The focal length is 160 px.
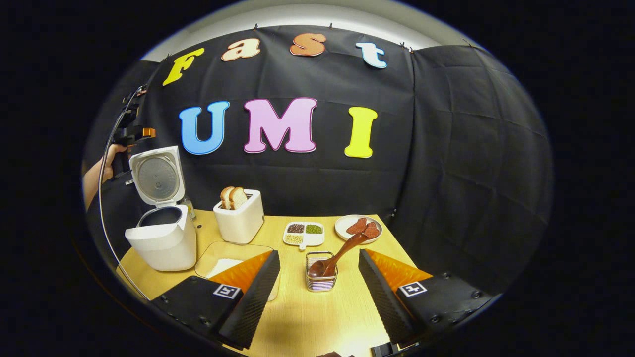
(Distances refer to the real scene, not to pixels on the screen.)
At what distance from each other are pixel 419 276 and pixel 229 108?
2.964 feet

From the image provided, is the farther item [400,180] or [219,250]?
[400,180]

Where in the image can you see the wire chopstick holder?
(321,280)

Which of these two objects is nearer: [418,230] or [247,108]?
[247,108]

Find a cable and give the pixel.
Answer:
(102, 219)

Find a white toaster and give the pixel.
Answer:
(241,220)

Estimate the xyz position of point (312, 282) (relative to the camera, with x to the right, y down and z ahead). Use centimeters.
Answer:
(-1.2, 26.8, 30.6)

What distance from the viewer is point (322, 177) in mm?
805

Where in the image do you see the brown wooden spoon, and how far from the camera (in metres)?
(343, 252), 0.321 metres

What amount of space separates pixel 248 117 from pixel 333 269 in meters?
0.780

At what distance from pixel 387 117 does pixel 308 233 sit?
0.783 meters

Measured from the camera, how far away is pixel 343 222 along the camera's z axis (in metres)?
0.658

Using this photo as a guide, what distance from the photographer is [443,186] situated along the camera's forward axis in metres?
0.643

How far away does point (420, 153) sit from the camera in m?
0.773

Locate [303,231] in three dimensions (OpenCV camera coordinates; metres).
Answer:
(-0.058, 0.222, 0.599)

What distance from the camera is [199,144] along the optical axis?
0.651 meters

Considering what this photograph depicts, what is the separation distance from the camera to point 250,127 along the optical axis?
68.2cm

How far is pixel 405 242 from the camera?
32.39 inches

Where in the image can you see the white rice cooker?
(161, 245)

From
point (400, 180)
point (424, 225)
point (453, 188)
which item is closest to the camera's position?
point (453, 188)

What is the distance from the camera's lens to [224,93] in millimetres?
593

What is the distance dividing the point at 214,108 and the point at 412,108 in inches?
44.89
